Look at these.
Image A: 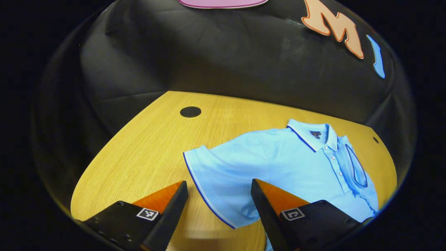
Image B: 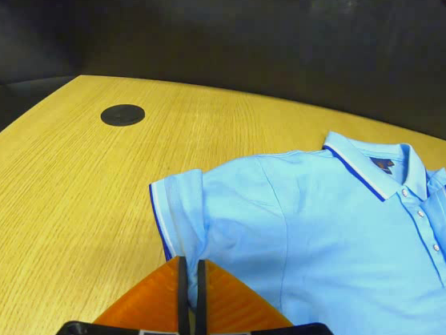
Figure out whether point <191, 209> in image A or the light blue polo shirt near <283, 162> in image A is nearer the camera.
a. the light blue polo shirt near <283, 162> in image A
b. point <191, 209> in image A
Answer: b
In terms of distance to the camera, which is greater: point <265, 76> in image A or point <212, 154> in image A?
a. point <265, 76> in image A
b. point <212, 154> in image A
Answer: a
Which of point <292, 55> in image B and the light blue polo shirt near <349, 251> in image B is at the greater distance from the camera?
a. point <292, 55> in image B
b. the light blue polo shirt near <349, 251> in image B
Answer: a
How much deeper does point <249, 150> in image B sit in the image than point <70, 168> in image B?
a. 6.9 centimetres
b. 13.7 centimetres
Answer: a
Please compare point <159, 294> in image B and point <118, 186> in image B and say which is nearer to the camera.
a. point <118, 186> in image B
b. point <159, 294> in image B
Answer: b
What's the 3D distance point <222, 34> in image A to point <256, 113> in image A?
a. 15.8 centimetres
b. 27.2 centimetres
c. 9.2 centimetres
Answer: b
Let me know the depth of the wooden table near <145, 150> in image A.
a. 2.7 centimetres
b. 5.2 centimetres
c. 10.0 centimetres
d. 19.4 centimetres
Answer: d
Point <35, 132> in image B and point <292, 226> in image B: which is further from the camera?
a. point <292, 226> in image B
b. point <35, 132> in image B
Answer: b
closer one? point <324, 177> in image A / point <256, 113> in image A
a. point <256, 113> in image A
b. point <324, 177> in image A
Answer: b
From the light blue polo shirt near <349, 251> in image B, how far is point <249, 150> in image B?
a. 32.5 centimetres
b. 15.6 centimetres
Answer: b
